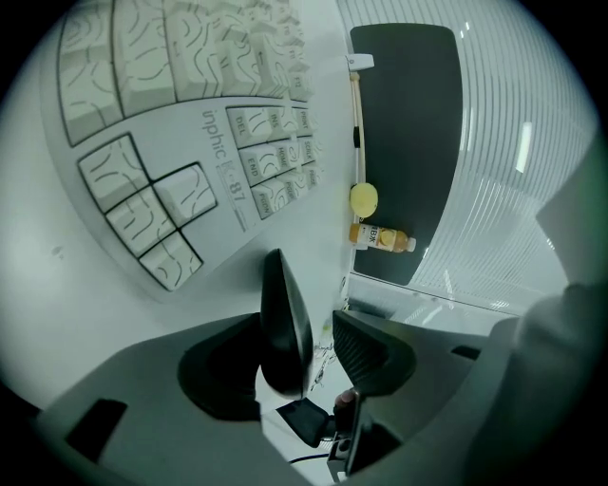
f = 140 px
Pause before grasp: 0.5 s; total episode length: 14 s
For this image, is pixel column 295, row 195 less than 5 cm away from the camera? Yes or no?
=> no
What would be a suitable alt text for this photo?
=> A fisheye view from a gripper over a white table, with a pale keyboard on one side and a bottle on a dark mat on the other.
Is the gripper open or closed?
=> It is open.
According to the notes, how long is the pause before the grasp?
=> 0.5 s
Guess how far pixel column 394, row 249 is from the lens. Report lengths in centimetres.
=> Pixel column 394, row 249 sits about 35.6 cm away.
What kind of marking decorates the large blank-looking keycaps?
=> They have curvy, contour-like lines drawn across them.
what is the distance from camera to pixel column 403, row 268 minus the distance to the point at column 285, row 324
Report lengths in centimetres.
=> 37.1 cm behind.
